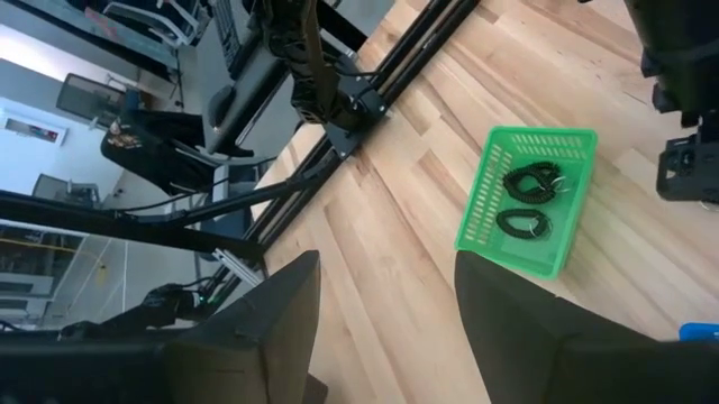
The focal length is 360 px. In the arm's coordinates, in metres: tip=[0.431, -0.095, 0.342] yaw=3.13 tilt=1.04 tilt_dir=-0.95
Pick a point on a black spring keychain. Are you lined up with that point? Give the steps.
Black spring keychain: pixel (543, 170)
Spot straight below the gripper: (629, 330)
Error right in the image ≈ -0.038 m
Error up in the image ≈ 0.178 m
Image right, in the arm's axes = (cos(yaw), sin(yaw)) = (cos(3.13), sin(3.13)) = (-1.000, 0.012)
Image up, in the arm's axes = (-sin(yaw), cos(yaw)) = (-0.012, -1.000)
Move = error right × image right + error up × image up = -0.038 × (-1.000, 0.012) + 0.178 × (-0.012, -1.000) = (0.036, -0.178) m
Target = tip + move = (0.431, -0.095) + (0.036, -0.178) = (0.467, -0.273) m
Length of the move = √(0.036² + (-0.178)²) = 0.182 m
Lined up (within 0.02 m)? 0.182 ≥ 0.02, so no
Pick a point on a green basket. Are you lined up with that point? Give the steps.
Green basket: pixel (520, 146)
Spot straight below the gripper: (629, 330)
Error right in the image ≈ -0.052 m
Error up in the image ≈ 0.207 m
Image right, in the arm's axes = (cos(yaw), sin(yaw)) = (cos(3.13), sin(3.13)) = (-1.000, 0.012)
Image up, in the arm's axes = (-sin(yaw), cos(yaw)) = (-0.012, -1.000)
Move = error right × image right + error up × image up = -0.052 × (-1.000, 0.012) + 0.207 × (-0.012, -1.000) = (0.050, -0.208) m
Target = tip + move = (0.431, -0.095) + (0.050, -0.208) = (0.481, -0.303) m
Length of the move = √(0.050² + (-0.208)²) = 0.214 m
Lined up (within 0.02 m)? 0.214 ≥ 0.02, so no
